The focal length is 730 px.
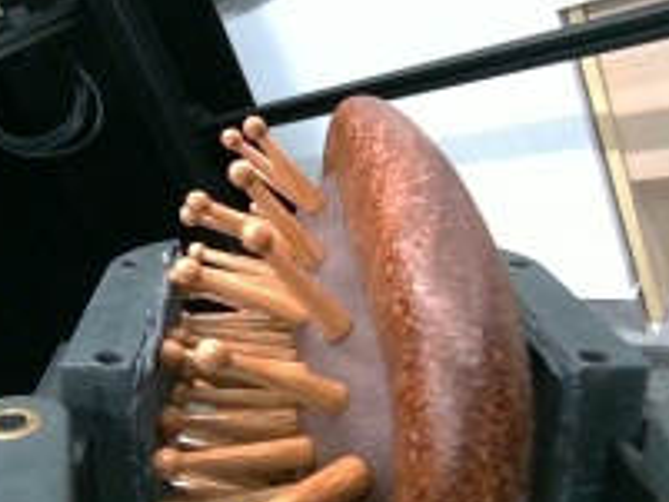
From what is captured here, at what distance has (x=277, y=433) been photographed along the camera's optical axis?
0.091 metres

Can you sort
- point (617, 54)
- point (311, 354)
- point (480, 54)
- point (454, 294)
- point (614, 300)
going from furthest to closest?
point (614, 300)
point (617, 54)
point (480, 54)
point (311, 354)
point (454, 294)

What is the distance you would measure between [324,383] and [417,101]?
4.818 feet

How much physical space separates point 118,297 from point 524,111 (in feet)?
4.574

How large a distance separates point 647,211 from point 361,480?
1.511 m

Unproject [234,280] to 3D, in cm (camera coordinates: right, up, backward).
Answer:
(-1.4, -0.4, -9.9)

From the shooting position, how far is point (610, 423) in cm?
8.0

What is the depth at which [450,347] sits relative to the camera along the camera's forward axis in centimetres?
7.0

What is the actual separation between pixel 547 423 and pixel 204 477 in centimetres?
3.9

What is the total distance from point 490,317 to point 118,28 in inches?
56.96

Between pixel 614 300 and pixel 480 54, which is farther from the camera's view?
pixel 614 300

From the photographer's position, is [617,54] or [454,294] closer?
[454,294]

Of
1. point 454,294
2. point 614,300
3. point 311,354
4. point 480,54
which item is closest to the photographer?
point 454,294

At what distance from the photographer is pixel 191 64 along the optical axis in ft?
4.714

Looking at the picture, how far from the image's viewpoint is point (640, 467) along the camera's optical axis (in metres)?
0.077

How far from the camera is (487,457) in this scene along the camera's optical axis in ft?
0.220

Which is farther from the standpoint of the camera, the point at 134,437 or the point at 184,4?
the point at 184,4

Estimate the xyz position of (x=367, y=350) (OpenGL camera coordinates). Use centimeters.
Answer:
(0.4, -1.2, -8.6)

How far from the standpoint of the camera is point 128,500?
0.251 ft

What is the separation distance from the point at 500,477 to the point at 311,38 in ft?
5.052

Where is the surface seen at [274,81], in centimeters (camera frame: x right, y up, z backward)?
(-13.9, 38.5, -163.8)

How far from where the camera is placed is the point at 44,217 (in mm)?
1424

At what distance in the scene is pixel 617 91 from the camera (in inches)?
52.07
